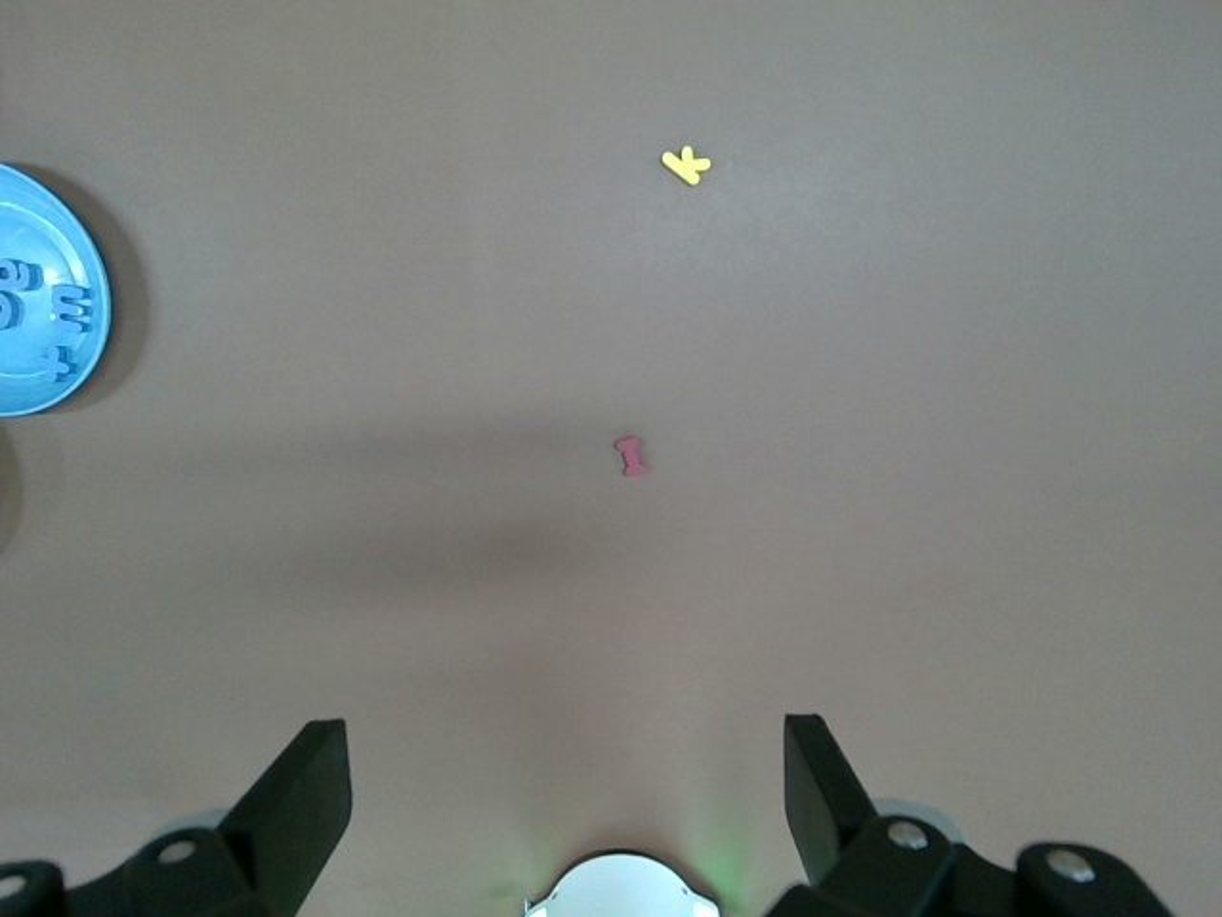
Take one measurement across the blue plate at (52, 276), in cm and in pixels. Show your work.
Real span ≈ 16.0 cm
Edge pixels: (55, 197), (55, 404)
Span in the image = 404 − 197 = 207 px
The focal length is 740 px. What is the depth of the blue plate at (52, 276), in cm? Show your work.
Depth = focal length × real span / span in the image = 740 × 16.0 / 207 = 57.2 cm
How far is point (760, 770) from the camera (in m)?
0.69
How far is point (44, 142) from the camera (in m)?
0.57
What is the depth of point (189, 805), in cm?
70.1
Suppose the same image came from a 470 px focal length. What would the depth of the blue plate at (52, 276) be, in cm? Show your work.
Depth = focal length × real span / span in the image = 470 × 16.0 / 207 = 36.3 cm
